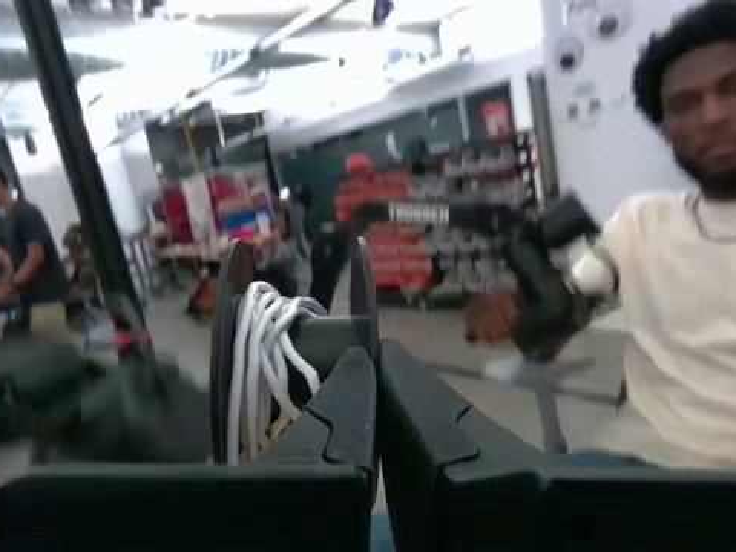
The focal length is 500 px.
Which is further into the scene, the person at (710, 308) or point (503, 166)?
point (503, 166)
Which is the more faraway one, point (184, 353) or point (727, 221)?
point (184, 353)
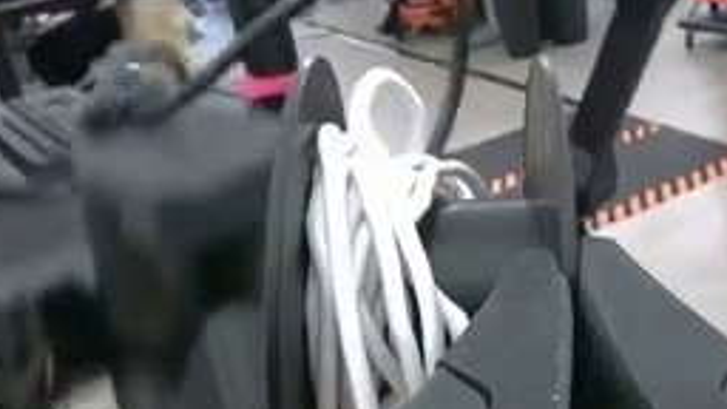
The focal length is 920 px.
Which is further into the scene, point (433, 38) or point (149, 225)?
point (433, 38)
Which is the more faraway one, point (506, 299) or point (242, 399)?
point (242, 399)
